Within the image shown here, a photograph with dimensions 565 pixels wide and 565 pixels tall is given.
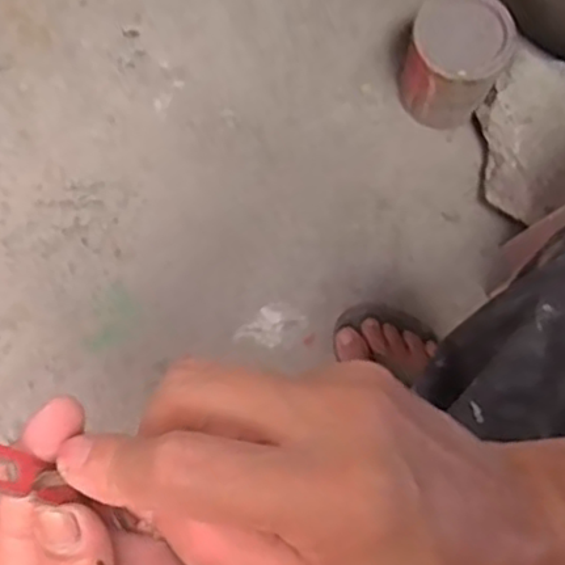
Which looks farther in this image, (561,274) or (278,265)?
(278,265)

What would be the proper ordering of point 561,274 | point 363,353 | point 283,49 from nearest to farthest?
1. point 561,274
2. point 363,353
3. point 283,49

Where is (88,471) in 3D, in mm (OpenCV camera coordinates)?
(-55, 53, 215)

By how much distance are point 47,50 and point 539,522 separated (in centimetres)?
83.7

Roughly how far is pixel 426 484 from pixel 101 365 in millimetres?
671

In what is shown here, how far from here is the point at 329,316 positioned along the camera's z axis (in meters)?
0.843

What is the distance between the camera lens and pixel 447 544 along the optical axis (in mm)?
206

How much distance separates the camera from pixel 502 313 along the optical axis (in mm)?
420

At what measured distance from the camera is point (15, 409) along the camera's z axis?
2.663 feet

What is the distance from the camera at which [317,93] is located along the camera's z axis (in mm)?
902

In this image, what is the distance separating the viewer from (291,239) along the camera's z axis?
87.1 cm

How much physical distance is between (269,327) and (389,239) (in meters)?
0.165

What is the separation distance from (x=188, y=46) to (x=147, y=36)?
0.049 metres

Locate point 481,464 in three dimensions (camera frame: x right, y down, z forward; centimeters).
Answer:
(6.0, 5.6, 23.6)

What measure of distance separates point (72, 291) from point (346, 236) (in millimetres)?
307

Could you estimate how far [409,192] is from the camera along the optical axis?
87.9 cm

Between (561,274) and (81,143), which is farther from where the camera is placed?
(81,143)

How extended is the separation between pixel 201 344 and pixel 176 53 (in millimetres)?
343

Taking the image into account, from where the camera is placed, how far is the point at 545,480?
0.249m

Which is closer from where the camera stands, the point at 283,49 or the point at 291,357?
the point at 291,357

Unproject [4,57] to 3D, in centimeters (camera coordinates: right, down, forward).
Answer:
(-32.1, -25.9, 91.2)

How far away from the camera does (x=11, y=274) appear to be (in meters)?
0.851

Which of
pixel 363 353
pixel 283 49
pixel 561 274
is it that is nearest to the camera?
pixel 561 274
